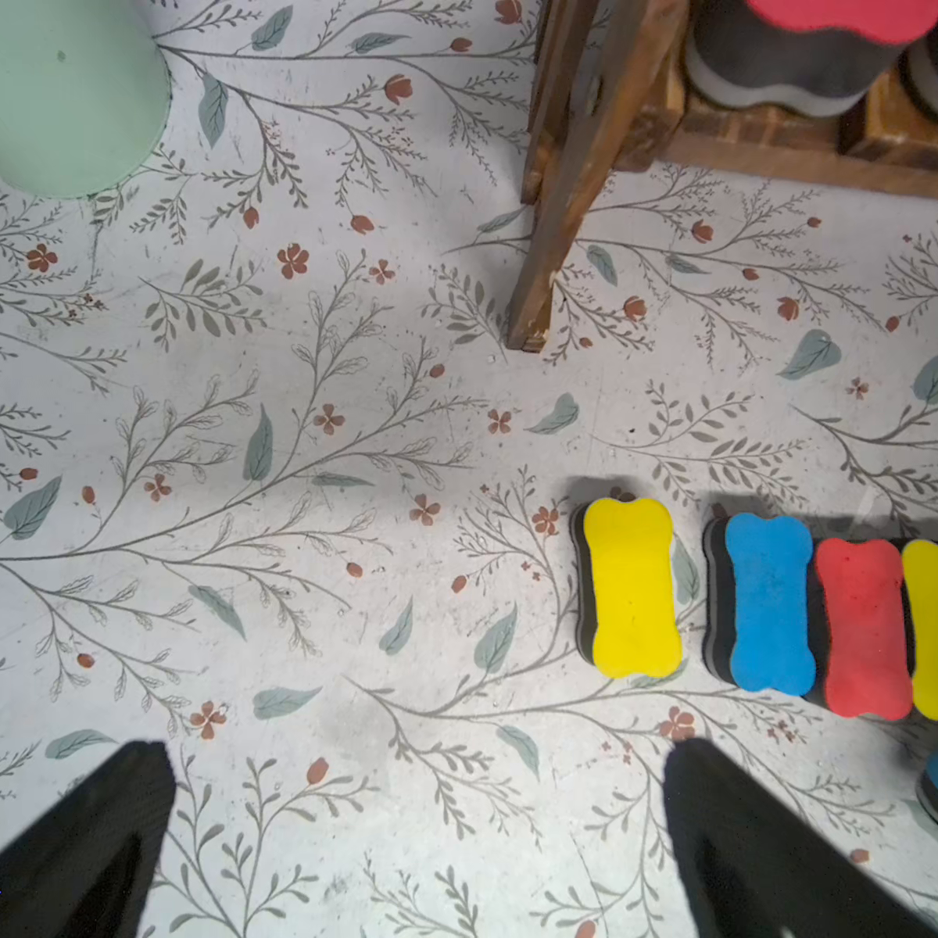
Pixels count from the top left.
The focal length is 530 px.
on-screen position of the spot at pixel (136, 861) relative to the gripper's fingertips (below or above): below
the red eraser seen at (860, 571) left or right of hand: right
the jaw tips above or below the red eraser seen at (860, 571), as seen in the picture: below
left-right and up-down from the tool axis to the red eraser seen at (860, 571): right: 194 millimeters; down: 51 millimeters
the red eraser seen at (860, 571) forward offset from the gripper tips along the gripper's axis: 121 millimeters
